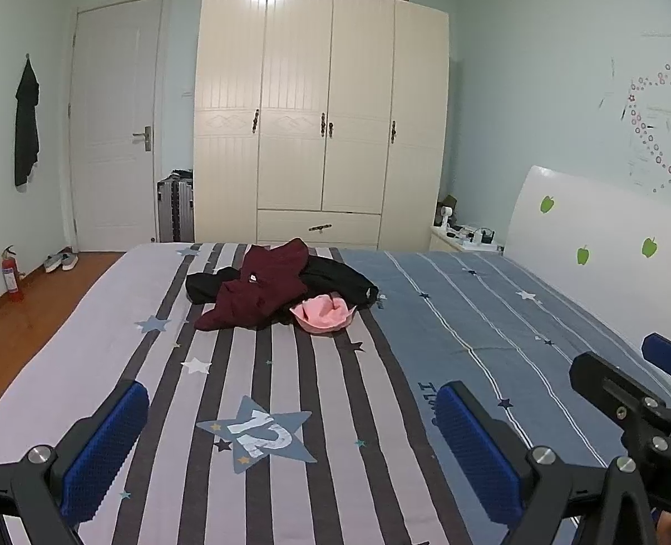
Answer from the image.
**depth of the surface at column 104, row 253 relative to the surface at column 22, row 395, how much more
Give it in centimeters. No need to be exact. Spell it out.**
One hundred eighty-eight centimetres.

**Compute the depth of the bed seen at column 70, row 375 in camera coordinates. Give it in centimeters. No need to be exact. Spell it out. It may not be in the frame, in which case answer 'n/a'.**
Fifty-eight centimetres.

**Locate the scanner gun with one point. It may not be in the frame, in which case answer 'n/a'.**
n/a

